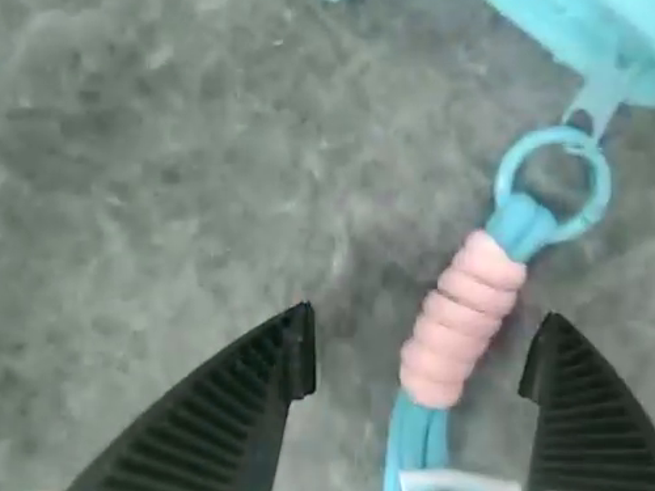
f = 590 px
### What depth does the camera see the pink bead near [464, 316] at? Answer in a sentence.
The distance from the camera to the pink bead near [464, 316] is 11.4 centimeters.

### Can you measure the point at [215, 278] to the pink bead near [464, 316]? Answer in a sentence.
distance from the point at [215, 278] to the pink bead near [464, 316] is roughly 5.2 centimeters

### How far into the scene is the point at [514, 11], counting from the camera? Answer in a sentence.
Along the camera's viewing axis, the point at [514, 11] is 10.5 centimeters out.

